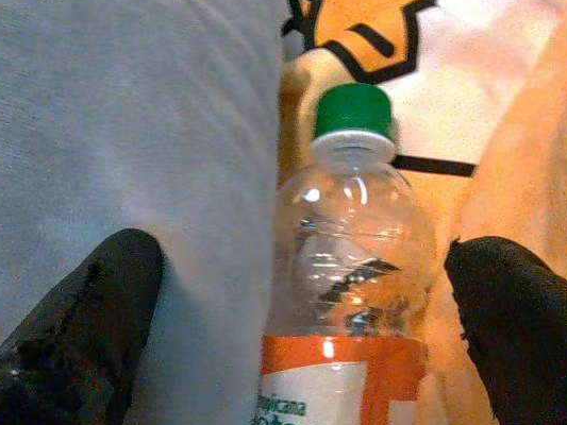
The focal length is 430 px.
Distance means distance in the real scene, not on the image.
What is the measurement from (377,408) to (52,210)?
102 millimetres

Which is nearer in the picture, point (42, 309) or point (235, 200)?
point (42, 309)

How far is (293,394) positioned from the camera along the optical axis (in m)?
0.121

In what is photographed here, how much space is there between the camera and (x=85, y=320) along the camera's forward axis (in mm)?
65

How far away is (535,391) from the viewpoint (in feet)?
0.229

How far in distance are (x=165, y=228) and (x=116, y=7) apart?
0.182 feet

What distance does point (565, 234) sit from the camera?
12.1 centimetres

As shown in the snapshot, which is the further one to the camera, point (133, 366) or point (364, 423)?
point (364, 423)

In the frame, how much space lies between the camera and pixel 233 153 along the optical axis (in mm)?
127

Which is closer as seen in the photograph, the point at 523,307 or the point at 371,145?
the point at 523,307

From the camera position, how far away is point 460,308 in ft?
0.328

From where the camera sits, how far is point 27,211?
8.6 cm

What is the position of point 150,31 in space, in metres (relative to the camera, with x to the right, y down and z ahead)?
(-0.035, -0.048, 0.113)

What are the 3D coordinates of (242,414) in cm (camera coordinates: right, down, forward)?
(-1.2, 5.7, 11.8)

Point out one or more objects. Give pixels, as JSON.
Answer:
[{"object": "clear bottle", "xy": [345, 319]}]

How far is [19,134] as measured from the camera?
0.084m

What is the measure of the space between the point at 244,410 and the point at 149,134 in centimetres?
8.0

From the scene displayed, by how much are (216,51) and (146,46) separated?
2.7cm
